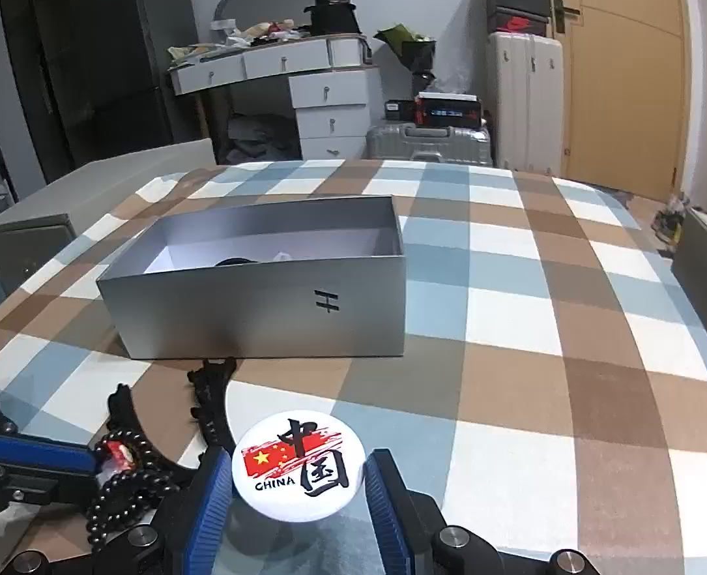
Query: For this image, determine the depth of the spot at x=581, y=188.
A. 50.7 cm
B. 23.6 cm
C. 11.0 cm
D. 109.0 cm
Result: A.
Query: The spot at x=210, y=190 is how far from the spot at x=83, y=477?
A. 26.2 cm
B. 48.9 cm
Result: B.
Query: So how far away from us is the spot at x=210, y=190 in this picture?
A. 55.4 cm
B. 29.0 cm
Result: A.
